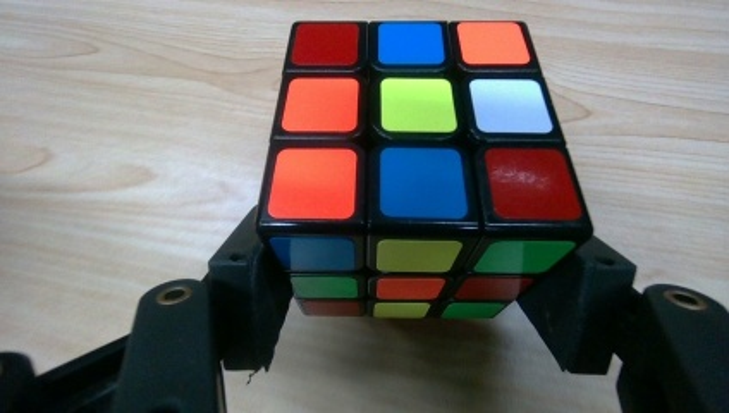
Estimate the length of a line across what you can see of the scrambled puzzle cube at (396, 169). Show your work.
Real size ≈ 5.1 cm
Edge pixels: (265, 169), (573, 169)
Size in pixels = 573 - 265 = 308 px
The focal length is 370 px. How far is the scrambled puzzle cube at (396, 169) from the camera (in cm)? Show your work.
Depth = focal length * real size / size in pixels = 370 * 5.1 / 308 = 6.1 cm
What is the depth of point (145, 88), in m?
0.171
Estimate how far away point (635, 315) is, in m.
0.061
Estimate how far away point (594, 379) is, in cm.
10.2
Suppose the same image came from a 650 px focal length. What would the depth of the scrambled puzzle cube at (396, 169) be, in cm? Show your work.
Depth = focal length * real size / size in pixels = 650 * 5.1 / 308 = 10.8 cm
